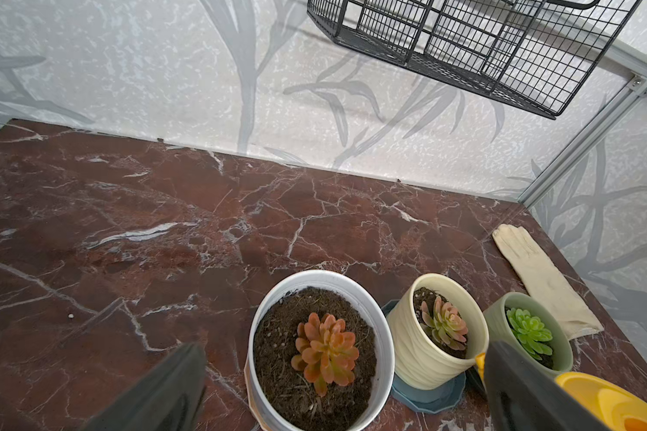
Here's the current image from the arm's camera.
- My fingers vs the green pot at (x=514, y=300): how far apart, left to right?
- Estimate: 248 mm right.
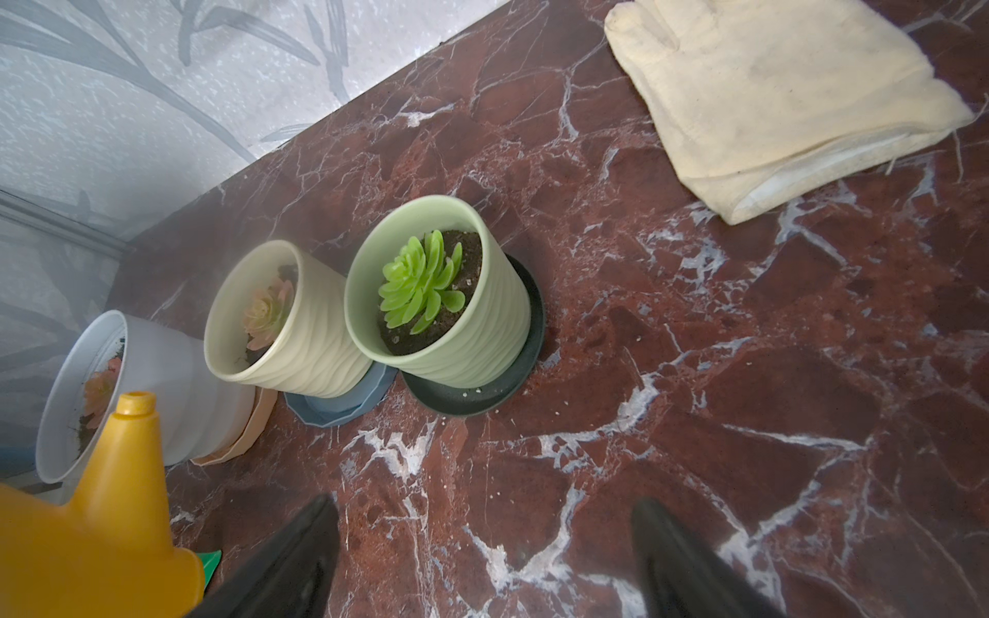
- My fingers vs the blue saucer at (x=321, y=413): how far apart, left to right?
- Estimate: 153 mm left.
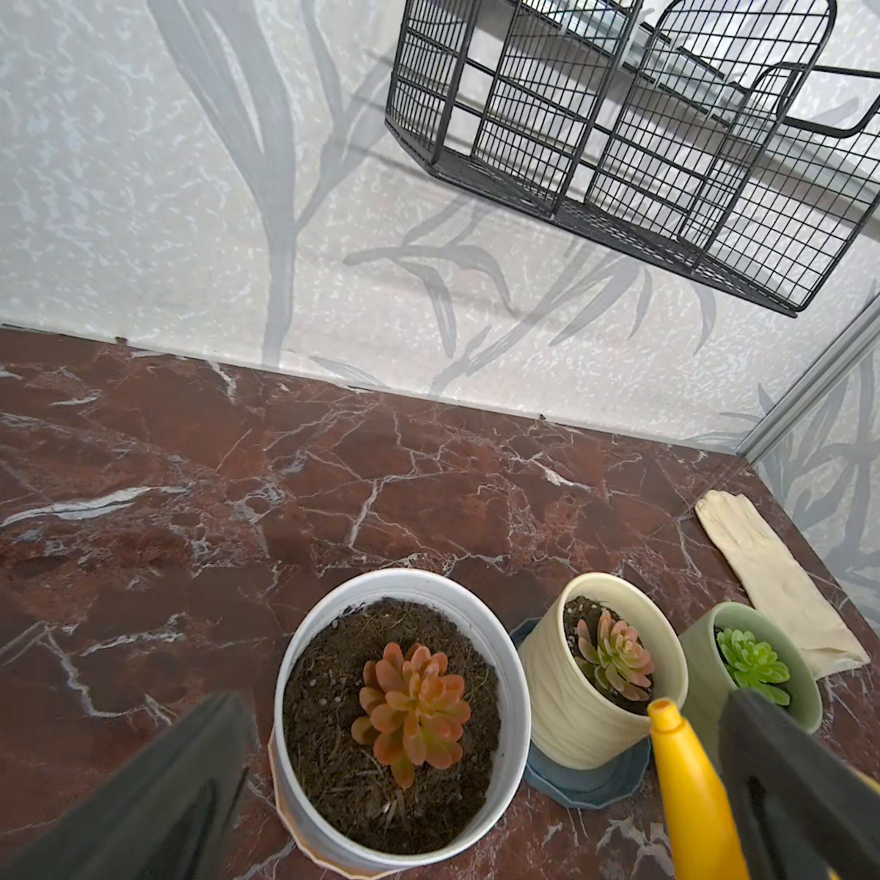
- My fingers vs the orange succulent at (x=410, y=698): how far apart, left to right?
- Estimate: 35 mm left.
